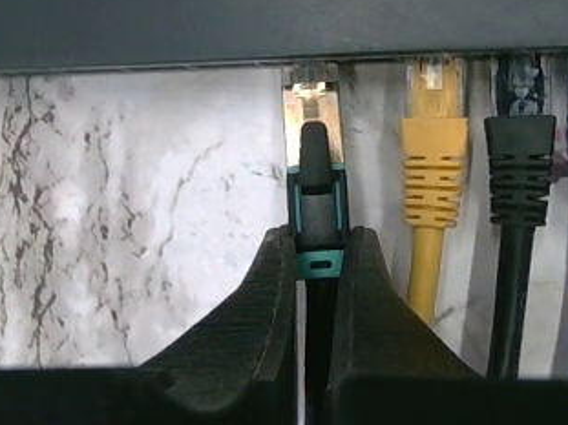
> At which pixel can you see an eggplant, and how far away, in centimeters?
This image doesn't seem to have an eggplant in it.
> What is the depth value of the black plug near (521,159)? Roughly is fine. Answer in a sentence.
It's roughly 14 cm from the lens.
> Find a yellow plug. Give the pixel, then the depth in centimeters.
(433,159), 14 cm
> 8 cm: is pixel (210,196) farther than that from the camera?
yep
